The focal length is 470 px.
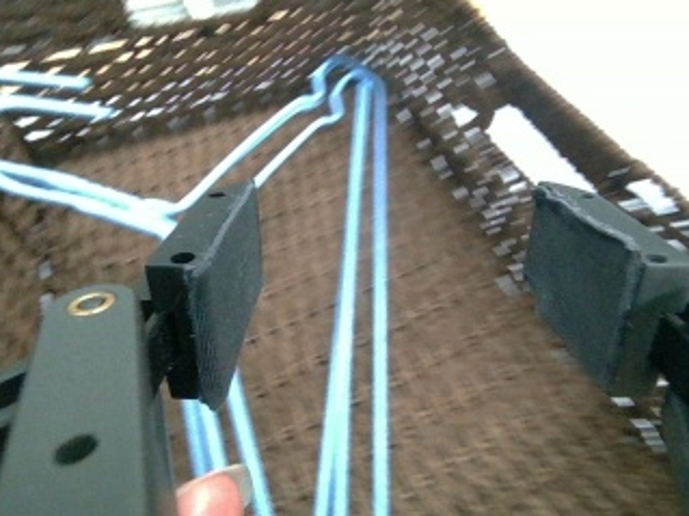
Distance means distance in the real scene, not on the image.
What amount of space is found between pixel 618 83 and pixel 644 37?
10.2cm

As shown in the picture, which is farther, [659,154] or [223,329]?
[659,154]

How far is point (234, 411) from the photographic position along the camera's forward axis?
229 mm

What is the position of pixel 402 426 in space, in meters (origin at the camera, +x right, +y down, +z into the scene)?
(0.029, 0.084, 0.231)

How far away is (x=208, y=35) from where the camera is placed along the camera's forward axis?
30.8 cm

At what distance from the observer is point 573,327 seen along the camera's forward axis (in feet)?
0.312

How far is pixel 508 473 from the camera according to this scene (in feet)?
0.729

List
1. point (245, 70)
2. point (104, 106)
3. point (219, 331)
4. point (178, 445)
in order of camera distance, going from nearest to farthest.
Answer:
point (219, 331), point (178, 445), point (104, 106), point (245, 70)

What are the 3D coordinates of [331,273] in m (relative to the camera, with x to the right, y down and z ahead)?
(-0.007, 0.009, 0.278)

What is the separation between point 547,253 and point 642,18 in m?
0.546

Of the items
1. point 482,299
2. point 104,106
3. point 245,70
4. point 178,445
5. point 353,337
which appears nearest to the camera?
point 178,445

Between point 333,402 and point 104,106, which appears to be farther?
point 104,106

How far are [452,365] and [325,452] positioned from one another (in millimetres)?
81

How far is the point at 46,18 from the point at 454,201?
0.258m

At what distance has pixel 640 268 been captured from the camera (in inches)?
3.00

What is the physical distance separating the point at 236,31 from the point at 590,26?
377 millimetres

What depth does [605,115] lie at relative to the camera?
393mm

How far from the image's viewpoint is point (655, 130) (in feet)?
1.271

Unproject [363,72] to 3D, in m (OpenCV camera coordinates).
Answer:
(0.016, -0.147, 0.371)

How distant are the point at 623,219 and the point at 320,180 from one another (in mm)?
244

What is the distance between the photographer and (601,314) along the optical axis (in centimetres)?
8.6

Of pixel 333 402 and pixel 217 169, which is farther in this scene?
pixel 217 169

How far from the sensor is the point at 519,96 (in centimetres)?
24.1
